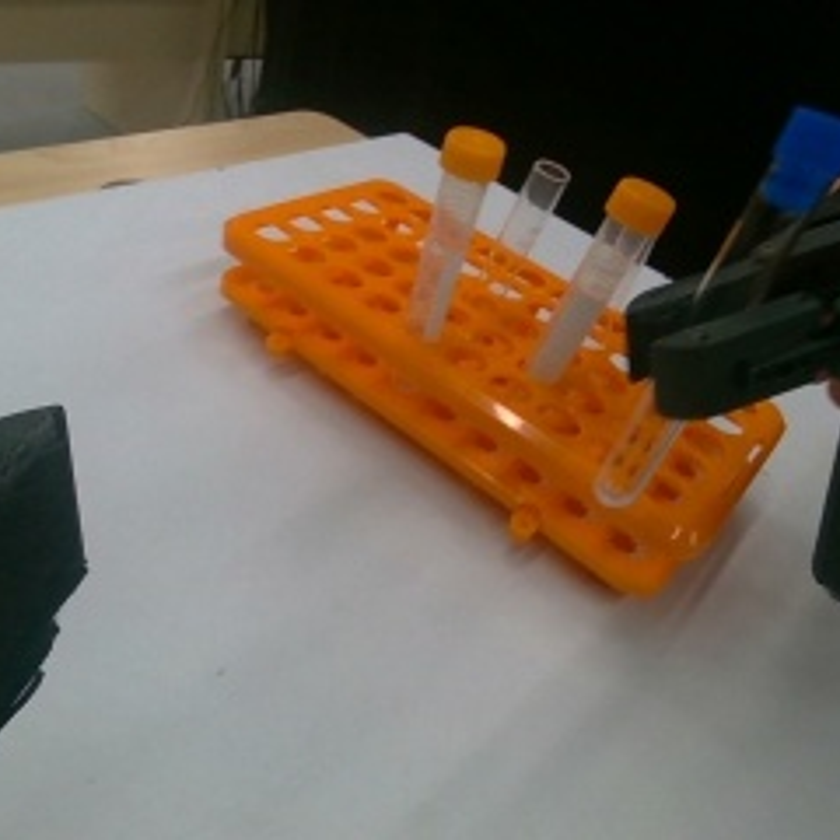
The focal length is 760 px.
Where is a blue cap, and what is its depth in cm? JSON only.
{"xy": [817, 145], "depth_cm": 17.8}
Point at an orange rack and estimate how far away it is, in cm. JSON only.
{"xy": [519, 432], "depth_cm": 28.2}
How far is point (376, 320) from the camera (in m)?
0.314
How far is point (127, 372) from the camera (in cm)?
32.8
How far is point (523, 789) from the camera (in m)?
0.227
